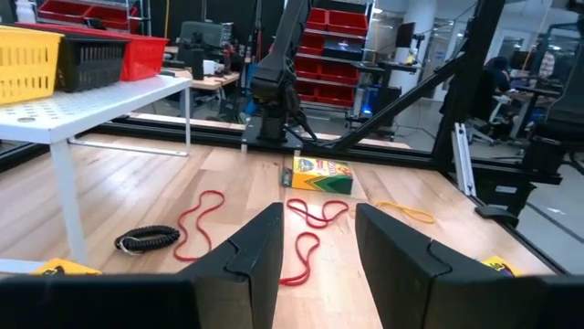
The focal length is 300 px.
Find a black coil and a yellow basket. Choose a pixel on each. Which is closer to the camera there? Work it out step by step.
Black coil: at (162, 236), depth ≈ 31.5 cm
Yellow basket: at (29, 47), depth ≈ 24.8 cm
Comparison: 24.8 < 31.5
Closer: yellow basket
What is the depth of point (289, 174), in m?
0.51
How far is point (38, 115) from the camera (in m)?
0.23
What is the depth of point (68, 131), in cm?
22.3
